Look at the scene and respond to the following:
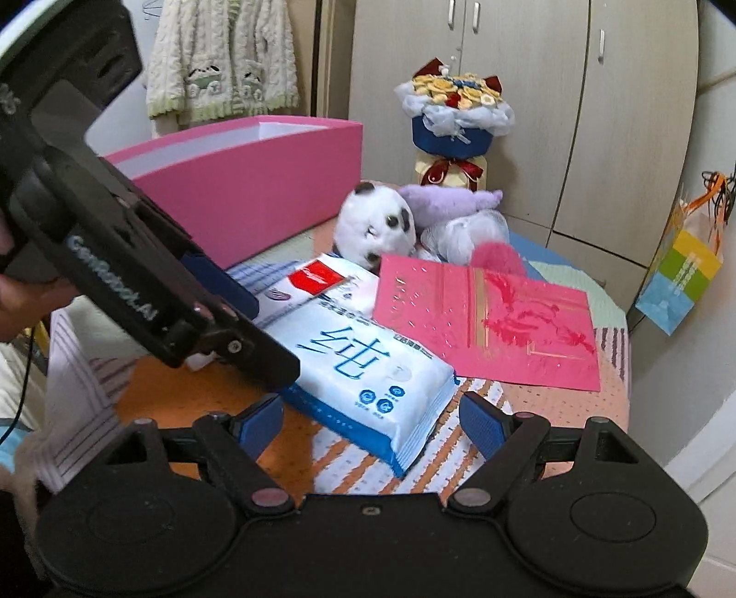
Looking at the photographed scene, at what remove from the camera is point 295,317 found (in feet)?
0.71

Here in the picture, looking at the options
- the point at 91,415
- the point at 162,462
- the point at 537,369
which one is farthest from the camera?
the point at 537,369

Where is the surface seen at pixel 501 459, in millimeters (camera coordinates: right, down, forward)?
(30, 31, 70)

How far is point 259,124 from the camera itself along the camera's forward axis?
1.497 feet

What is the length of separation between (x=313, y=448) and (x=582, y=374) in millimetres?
196

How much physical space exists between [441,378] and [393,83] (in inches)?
40.31

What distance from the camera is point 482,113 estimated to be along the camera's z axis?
0.61 meters

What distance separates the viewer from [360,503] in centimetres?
5.7

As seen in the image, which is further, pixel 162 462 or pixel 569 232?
pixel 569 232

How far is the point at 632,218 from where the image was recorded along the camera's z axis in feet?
2.47

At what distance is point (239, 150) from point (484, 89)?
658 millimetres

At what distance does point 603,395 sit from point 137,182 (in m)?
0.38

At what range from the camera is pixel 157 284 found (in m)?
0.08

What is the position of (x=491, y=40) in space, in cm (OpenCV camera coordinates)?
(34.0, -78.4, 67.0)

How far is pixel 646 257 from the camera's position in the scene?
784mm

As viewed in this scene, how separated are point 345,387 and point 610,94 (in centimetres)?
102.3

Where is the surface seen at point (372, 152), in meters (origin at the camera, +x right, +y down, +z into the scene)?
(0.010, -0.559, 1.038)

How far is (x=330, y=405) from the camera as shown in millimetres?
170

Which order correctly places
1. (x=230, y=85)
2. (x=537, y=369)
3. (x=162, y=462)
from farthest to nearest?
(x=230, y=85) → (x=537, y=369) → (x=162, y=462)

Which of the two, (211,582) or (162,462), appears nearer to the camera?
(211,582)

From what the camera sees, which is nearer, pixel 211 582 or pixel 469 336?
pixel 211 582

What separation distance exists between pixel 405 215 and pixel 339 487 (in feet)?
0.69

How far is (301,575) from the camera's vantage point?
1.55 inches
